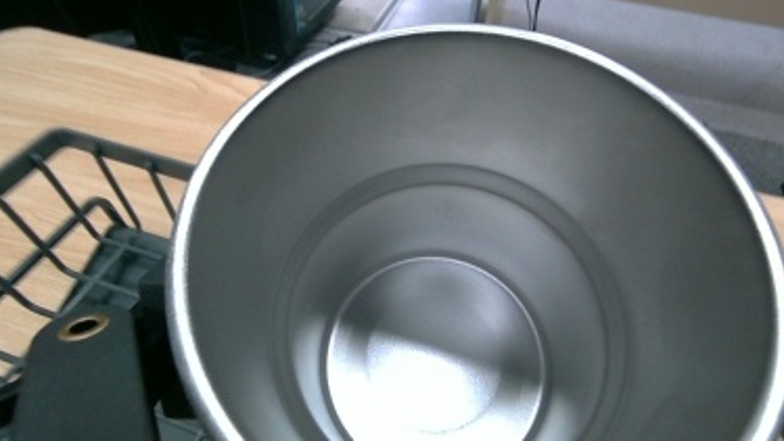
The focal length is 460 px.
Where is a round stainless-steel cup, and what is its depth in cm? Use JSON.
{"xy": [475, 253], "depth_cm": 12.3}
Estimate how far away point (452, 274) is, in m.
0.129
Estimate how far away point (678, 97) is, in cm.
155.5
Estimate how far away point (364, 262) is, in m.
0.118
